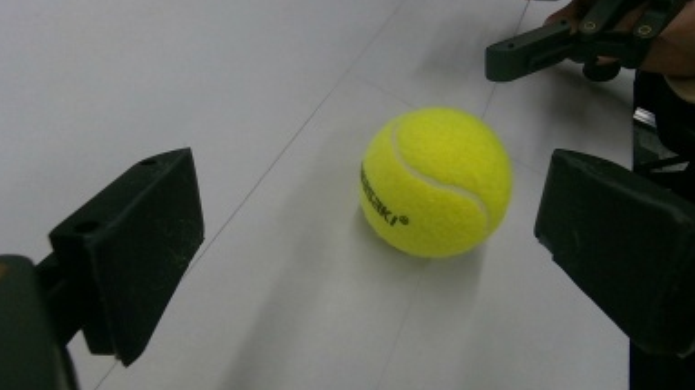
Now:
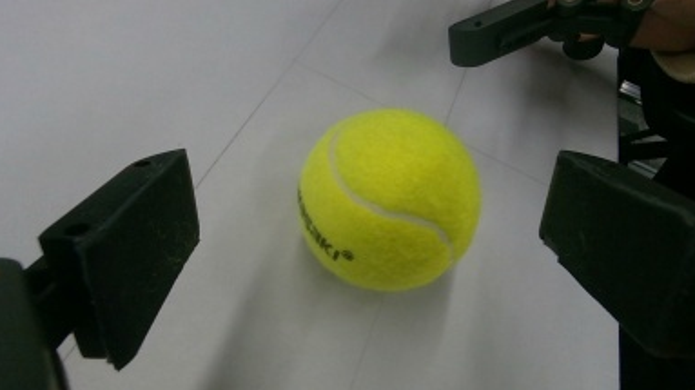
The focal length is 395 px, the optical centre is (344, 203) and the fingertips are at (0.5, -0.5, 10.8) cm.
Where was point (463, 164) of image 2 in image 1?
[499, 151]
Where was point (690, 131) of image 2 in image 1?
out of view
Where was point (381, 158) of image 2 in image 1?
[435, 142]
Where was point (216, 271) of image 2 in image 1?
[284, 238]
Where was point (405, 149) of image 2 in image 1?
[454, 136]
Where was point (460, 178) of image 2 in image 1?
[496, 162]
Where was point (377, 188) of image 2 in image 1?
[431, 165]
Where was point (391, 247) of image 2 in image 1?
[441, 213]
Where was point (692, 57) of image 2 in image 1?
out of view
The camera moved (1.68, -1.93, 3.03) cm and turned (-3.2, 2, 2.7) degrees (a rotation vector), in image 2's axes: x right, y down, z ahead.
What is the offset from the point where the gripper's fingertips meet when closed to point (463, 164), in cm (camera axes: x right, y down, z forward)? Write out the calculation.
Match in image 1: (499, 151)
Lens distortion: small
Without the rotation = (499, 151) rotated by (3.2, -2, -2.7) degrees = (482, 122)
Disparity in y = 122 - 164 = -42 px
Pixels from centre = 122 - 203 = -81 px
Depth = (focal length * move down - pixels from centre * move ahead) / disparity = (395 * (-1.93) - (-81) * 3.03) / (-42) = (-762.35 - (-245.43)) / (-42) = -516.92 / (-42) = 12.3 cm
Right of the camera = (x - centre x) * depth / focal length = (463 - 344) * 12.3 / 395 = 3.7 cm
Down from the camera = (y - centre y) * depth / focal length = (164 - 203) * 12.3 / 395 = -1.2 cm
Offset = (right, down, depth) - fingertips = (3.7, -1.2, 12.3) - (0.5, -0.5, 10.8) = (3.2, -0.7, 1.5) cm
Between the fingers? no
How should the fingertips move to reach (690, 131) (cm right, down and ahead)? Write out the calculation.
Match in image 1: out of view, so can't triangulate
Estimated depth ~ 23.6 cm
Right of the camera ~ 20.9 cm
Down from the camera ~ -4.4 cm
Offset = (right, down, depth) - fingertips = (20.9, -4.4, 23.6) - (0.5, -0.5, 10.8) = (20.4, -3.9, 12.8) cm
Between the fingers? no
